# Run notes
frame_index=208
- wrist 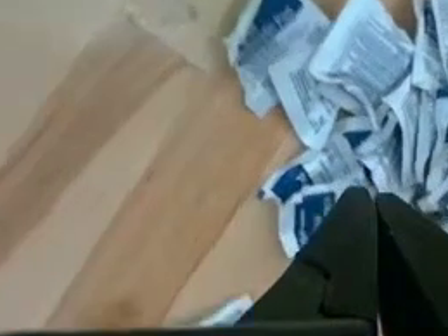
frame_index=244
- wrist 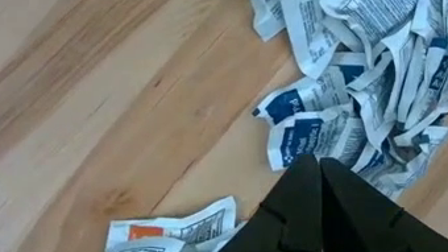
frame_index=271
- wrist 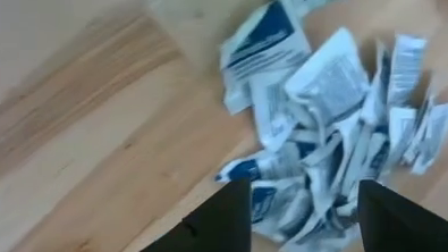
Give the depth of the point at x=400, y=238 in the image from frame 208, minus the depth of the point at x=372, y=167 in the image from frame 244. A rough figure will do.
-137 mm
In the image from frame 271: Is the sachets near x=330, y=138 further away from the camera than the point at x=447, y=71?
No
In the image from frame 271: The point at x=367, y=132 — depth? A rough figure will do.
201 mm
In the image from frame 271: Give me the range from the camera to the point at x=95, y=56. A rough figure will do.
150 mm
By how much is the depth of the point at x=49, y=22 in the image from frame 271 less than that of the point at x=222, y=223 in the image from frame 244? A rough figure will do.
77 mm
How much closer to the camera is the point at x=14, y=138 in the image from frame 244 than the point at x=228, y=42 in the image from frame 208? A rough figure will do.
46 mm
